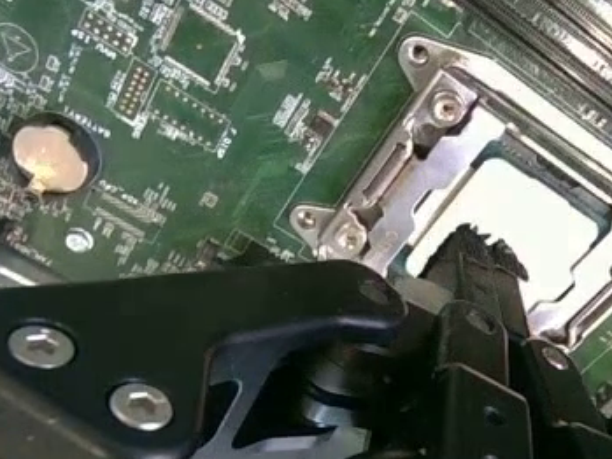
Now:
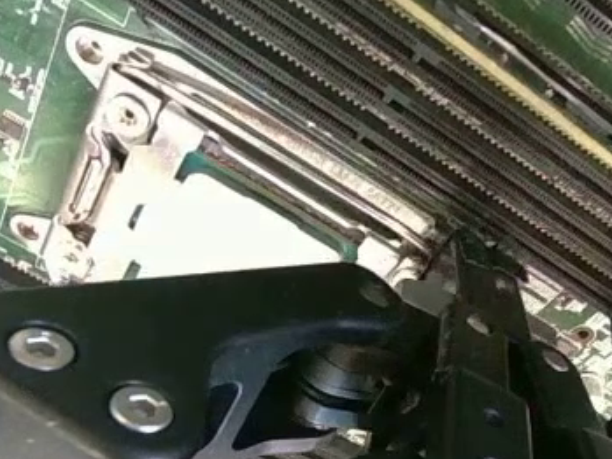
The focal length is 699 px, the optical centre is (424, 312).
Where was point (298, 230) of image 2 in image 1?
[570, 206]
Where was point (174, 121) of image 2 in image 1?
[481, 114]
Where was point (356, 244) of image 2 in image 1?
[609, 218]
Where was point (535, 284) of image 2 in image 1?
out of view
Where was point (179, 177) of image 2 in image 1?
[474, 164]
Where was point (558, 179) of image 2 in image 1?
out of view
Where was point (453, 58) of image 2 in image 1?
out of view
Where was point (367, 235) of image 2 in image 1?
out of view
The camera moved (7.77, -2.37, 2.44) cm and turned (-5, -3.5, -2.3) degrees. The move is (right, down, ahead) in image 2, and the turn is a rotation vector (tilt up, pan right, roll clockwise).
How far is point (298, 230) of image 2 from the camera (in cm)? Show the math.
Match in image 1: (570, 206)
Lens distortion: small
Corrected for the turn = (570, 206) rotated by (5, 3.5, 2.3) degrees = (624, 148)
Shift in x = 624 - 298 = 326 px
Pixels from centre = 624 - 424 = 200 px
Depth = (focal length * move right - pixels from centre * move ahead) / shift = (699 * 7.77 - 200 * 2.44) / 326 = (5431.23 - 488) / 326 = 4943.23 / 326 = 15.2 cm
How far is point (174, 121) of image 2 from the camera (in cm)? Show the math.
Match in image 1: (481, 114)
Lens distortion: small
Corrected for the turn = (481, 114) rotated by (5, 3.5, 2.3) degrees = (536, 48)
Shift in x = 536 - 174 = 362 px
Pixels from centre = 536 - 424 = 112 px
Depth = (focal length * move right - pixels from centre * move ahead) / shift = (699 * 7.77 - 112 * 2.44) / 362 = (5431.23 - 273.28) / 362 = 5157.95 / 362 = 14.2 cm
